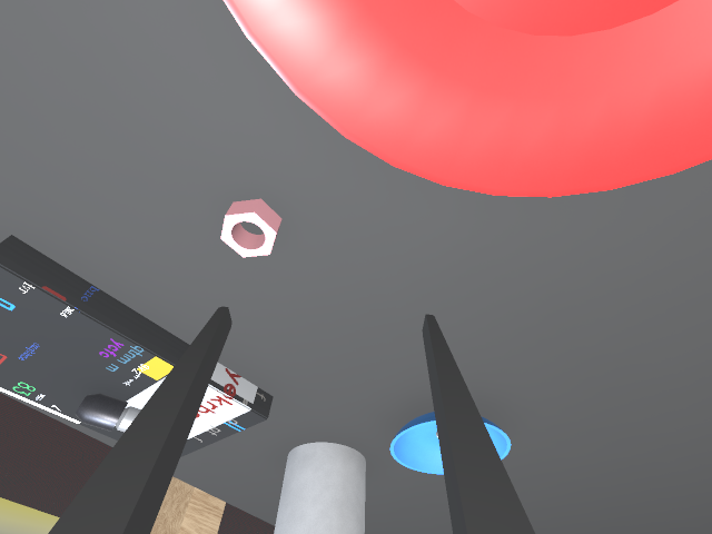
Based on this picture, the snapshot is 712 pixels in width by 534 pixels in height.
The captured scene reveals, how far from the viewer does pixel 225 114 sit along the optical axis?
15.9cm

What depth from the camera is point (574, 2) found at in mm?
126

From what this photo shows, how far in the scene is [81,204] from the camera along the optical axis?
0.625 ft

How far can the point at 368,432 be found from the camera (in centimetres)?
33.0

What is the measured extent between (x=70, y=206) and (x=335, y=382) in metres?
0.202

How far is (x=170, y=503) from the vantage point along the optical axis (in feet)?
5.603

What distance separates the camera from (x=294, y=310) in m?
0.234

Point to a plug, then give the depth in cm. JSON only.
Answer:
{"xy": [106, 412], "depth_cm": 25.7}

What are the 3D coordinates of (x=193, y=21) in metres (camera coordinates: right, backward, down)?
(-0.062, -0.138, -0.093)

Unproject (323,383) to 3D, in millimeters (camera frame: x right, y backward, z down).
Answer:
(-26, -284, 91)

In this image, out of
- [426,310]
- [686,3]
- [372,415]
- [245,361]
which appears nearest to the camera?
[686,3]

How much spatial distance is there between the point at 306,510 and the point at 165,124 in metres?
0.304

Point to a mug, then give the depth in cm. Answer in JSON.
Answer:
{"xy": [323, 491], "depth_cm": 31.3}

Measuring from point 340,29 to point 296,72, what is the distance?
0.83 inches

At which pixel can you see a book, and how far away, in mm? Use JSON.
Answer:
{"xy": [99, 350], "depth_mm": 237}

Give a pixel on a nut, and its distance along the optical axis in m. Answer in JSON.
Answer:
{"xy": [243, 236], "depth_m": 0.192}

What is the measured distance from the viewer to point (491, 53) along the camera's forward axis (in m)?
0.135

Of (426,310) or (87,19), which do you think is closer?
(87,19)

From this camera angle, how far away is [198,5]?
0.134m

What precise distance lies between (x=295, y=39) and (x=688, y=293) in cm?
24.9

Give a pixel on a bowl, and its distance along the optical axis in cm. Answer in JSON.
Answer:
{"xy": [426, 444], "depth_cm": 32.9}

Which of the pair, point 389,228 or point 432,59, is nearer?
point 432,59
